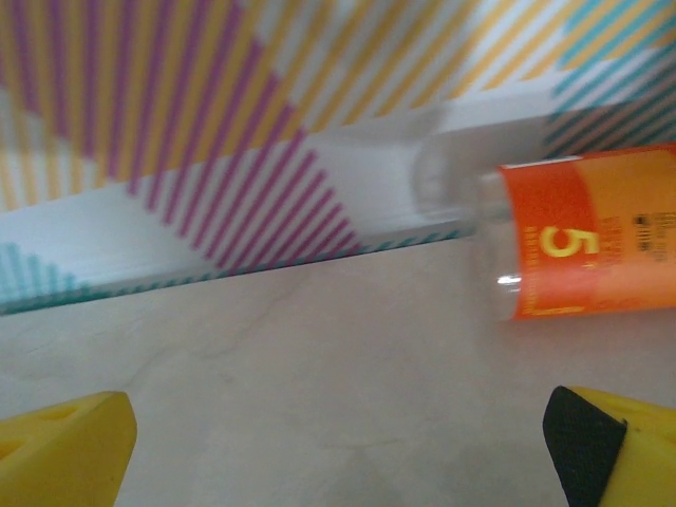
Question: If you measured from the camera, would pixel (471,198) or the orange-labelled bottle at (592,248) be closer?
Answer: Checking pixel (471,198) against the orange-labelled bottle at (592,248), the one with less depth is the orange-labelled bottle at (592,248).

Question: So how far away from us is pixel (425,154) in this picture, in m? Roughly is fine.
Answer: Pixel (425,154) has a depth from the camera of 0.17 meters.

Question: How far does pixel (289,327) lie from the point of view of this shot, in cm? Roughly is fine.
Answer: Seen from the camera, pixel (289,327) lies at a depth of 21 centimeters.

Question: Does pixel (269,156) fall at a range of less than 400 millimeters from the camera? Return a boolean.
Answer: True

